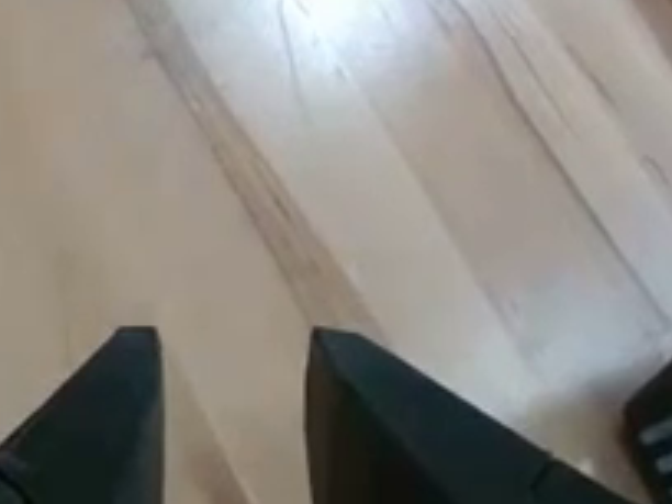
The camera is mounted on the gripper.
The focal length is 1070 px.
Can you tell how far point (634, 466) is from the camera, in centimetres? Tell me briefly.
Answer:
The z-distance from the camera to point (634, 466) is 27.1 cm.
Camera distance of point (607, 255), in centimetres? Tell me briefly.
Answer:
Point (607, 255) appears at a camera distance of 30.5 cm.
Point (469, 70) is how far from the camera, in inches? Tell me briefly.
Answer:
The estimated depth of point (469, 70) from the camera is 12.4 in.
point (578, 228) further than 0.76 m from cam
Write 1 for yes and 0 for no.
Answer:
0
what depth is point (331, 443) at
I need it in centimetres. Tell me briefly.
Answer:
Point (331, 443) has a depth from the camera of 9.6 cm.
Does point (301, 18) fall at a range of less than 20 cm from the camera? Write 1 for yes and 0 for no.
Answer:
0
